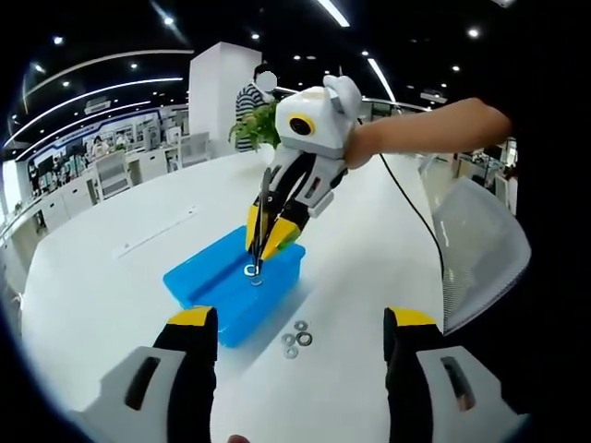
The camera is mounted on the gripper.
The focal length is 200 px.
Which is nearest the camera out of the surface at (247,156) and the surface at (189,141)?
The surface at (247,156).
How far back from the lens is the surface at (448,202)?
Around 45.4 centimeters.
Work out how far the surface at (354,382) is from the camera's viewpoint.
Around 14.6 centimeters.
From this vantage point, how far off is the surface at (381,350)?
Around 17.8 centimeters.
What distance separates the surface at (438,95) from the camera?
Around 341.8 centimeters.
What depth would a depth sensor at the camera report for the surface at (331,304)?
Around 24.7 centimeters.
